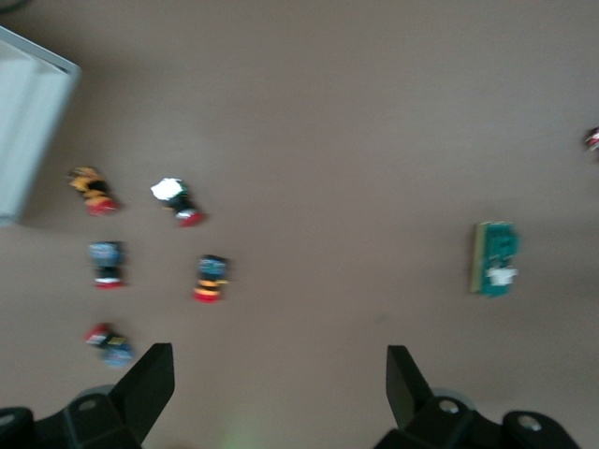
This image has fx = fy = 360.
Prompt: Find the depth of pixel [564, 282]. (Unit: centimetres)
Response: 63.1 cm

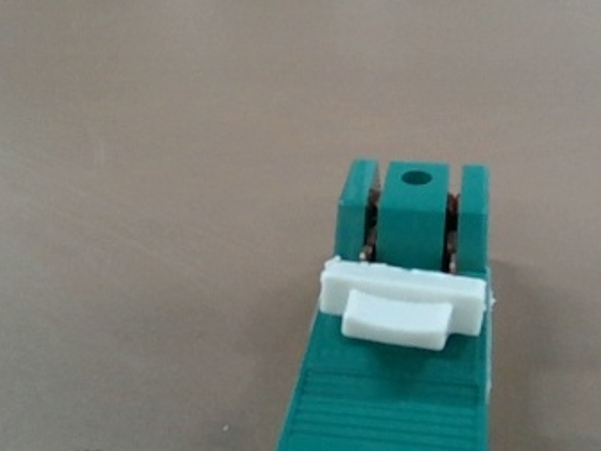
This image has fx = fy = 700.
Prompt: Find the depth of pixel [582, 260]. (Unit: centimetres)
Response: 23.7 cm

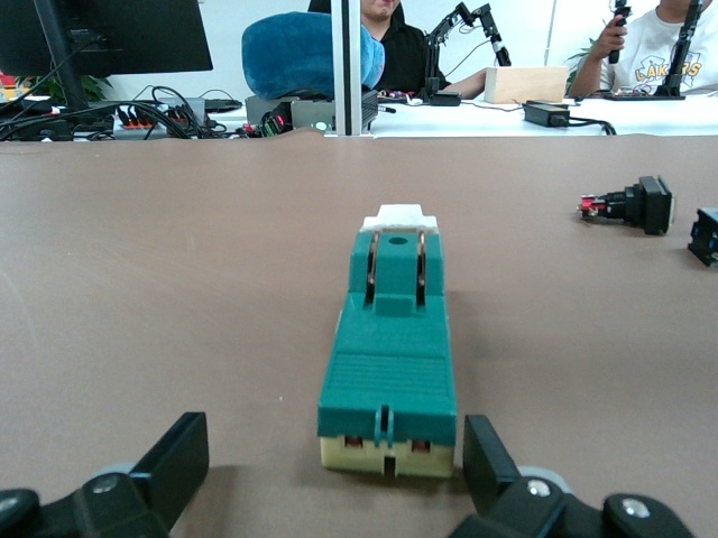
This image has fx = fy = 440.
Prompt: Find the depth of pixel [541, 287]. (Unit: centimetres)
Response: 25.7 cm

